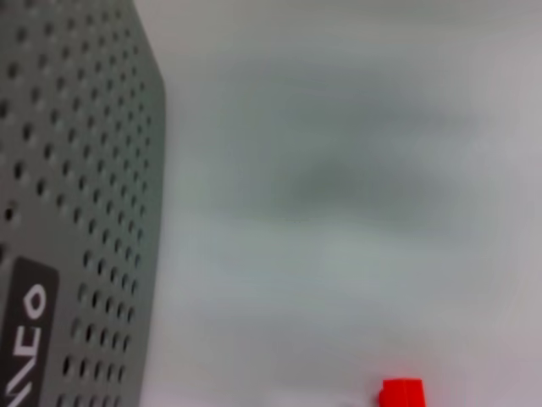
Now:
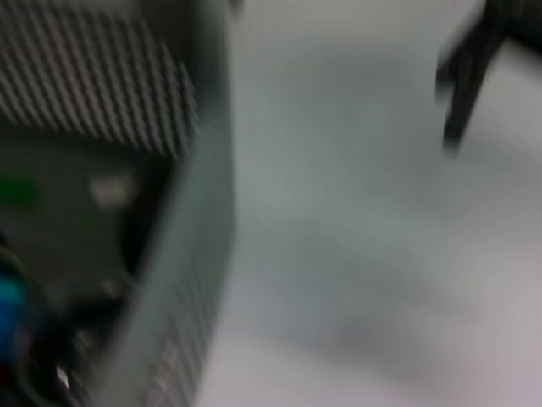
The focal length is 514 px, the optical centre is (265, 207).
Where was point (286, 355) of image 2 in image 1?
[265, 235]
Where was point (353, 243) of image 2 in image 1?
[328, 66]
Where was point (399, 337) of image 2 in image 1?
[409, 177]
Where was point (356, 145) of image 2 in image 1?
out of view
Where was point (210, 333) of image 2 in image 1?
[149, 235]
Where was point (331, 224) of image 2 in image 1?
[294, 46]
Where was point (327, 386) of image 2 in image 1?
[324, 262]
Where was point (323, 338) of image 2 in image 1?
[309, 203]
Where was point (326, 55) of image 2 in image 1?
out of view
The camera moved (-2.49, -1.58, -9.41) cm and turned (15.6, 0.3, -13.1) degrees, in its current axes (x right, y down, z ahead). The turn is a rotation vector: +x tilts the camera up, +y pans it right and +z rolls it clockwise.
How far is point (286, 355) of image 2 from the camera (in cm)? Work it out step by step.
Same point in image 1: (265, 235)
Lens distortion: small
Corrected for the turn = (265, 235) rotated by (-15.6, -0.3, 13.1) degrees = (239, 379)
Disparity in x = 239 - 286 = -47 px
Pixels from centre = 239 - 265 = -26 px
Depth = (focal length × move right - pixels from centre × move ahead) / disparity = (514 × (-2.49) - (-26) × (-9.41)) / (-47) = (-1279.86 - 244.66) / (-47) = -1524.52 / (-47) = 32.4 cm
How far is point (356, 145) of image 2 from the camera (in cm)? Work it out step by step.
Same point in image 1: out of view, so can't triangulate
Depth ≈ 42.6 cm
